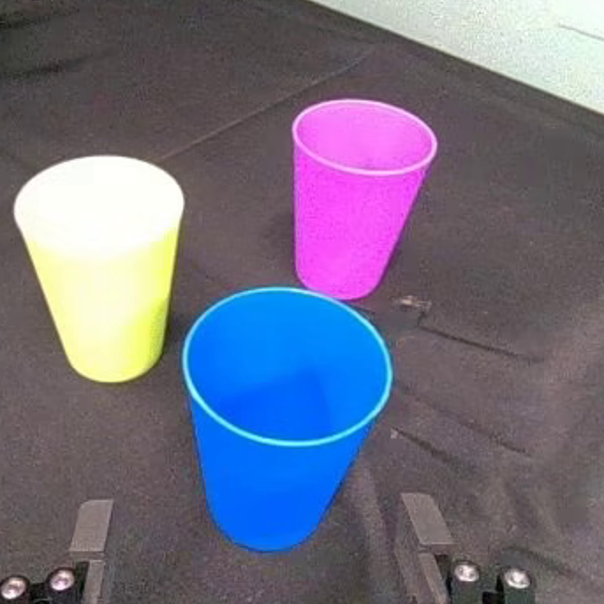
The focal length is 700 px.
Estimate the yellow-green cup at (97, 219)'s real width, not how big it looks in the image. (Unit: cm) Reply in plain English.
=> Something like 5.5 cm.
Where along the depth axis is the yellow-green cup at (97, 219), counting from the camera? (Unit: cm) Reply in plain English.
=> Roughly 29.6 cm from the viewpoint.
